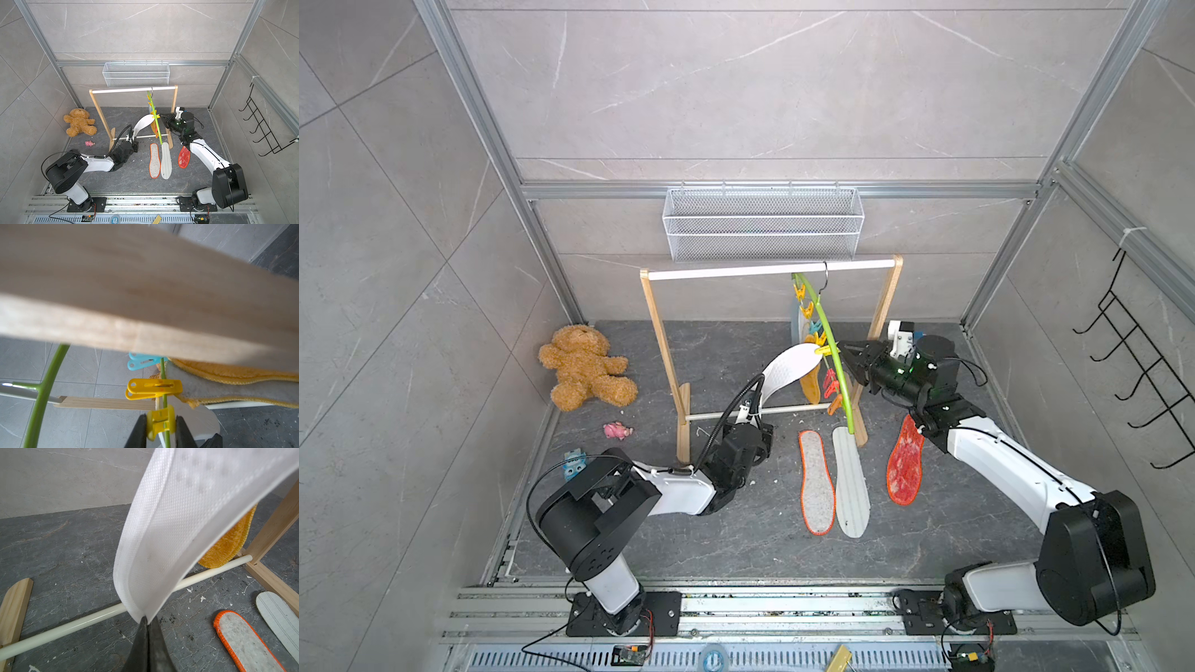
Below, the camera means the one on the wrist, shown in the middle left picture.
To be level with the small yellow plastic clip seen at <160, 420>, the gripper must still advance 0.8 centimetres.
